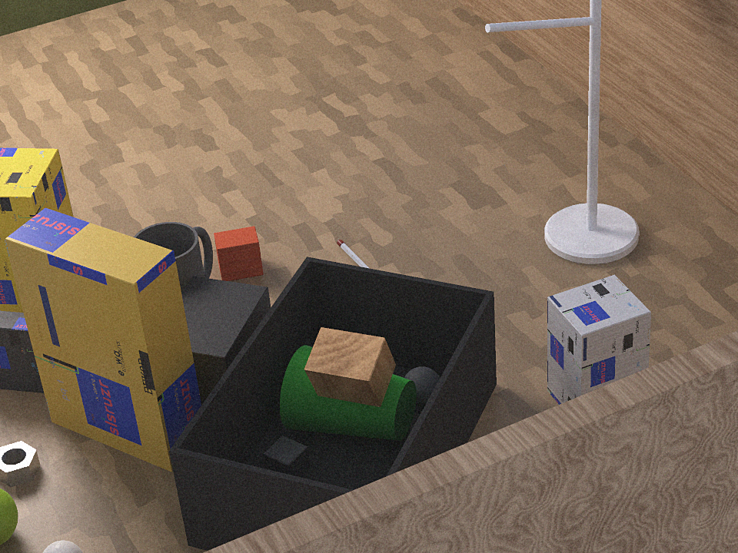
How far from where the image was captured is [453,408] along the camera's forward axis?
146.8 cm

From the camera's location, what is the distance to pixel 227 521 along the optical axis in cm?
140.7

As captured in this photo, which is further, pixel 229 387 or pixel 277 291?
pixel 277 291

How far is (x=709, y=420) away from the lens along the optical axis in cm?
85.5

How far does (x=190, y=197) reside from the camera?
191.7cm

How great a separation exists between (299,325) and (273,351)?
0.201 feet

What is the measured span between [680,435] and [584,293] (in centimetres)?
66.9

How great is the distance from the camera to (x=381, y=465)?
1515 millimetres

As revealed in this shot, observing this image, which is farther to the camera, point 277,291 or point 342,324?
point 277,291

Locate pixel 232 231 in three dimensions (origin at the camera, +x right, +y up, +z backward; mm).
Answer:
(-154, 51, -1771)

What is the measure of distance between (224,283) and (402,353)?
0.20 m

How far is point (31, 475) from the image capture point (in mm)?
1533

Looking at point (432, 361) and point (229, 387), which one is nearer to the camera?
point (229, 387)

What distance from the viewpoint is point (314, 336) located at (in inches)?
64.57

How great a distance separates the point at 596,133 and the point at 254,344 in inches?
18.35

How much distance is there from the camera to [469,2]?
2248mm

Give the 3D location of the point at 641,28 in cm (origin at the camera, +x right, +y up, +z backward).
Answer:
(32.3, 29.5, -186.0)
